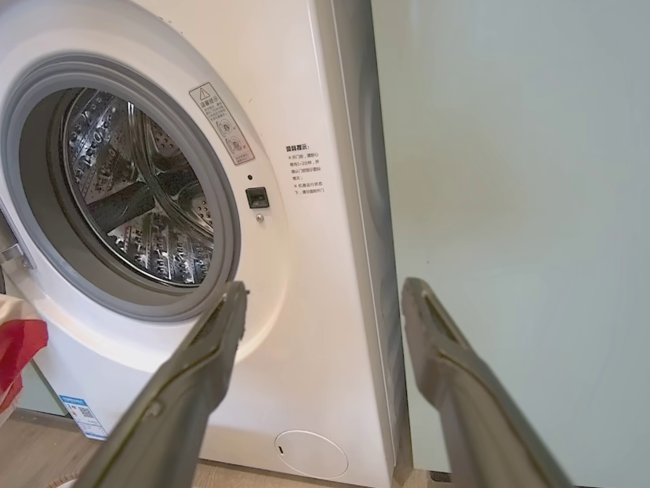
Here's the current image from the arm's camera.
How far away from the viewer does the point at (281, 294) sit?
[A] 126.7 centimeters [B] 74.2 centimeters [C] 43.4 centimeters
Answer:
C
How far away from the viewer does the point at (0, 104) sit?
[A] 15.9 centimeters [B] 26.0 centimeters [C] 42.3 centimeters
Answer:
C
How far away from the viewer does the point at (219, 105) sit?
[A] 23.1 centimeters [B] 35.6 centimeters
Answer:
B
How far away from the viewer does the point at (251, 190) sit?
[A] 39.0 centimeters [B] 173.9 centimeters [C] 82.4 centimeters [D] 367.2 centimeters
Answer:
A
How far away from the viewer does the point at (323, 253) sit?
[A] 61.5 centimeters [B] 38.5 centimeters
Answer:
B
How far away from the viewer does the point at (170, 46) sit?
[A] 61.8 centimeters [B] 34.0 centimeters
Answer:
B
